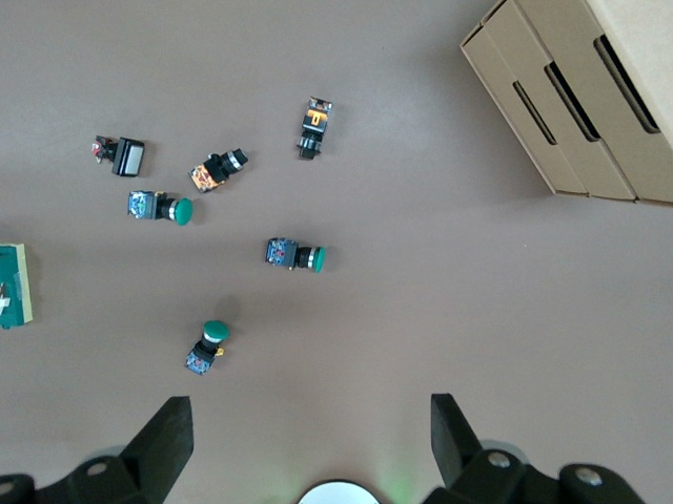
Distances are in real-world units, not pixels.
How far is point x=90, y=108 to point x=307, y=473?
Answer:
0.644 meters
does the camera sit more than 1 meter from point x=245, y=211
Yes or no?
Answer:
no
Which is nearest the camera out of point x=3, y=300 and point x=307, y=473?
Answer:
point x=3, y=300
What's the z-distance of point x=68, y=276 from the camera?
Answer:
0.606 meters
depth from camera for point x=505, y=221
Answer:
0.578 meters
